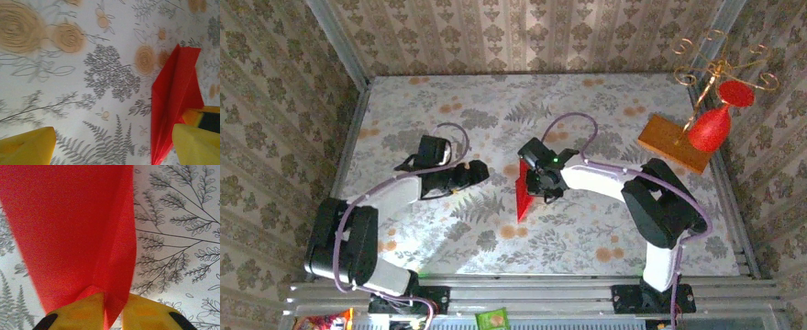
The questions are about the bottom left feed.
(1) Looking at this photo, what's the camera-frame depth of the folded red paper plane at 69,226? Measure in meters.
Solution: 0.110 meters
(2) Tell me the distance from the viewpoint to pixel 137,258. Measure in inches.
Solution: 4.1 inches
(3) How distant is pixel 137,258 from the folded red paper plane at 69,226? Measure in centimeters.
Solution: 6.1 centimeters
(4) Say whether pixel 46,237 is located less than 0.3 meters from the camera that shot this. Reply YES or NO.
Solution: YES
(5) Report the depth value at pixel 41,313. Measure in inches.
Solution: 5.4 inches
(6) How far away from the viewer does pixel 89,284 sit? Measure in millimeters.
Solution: 119 millimeters
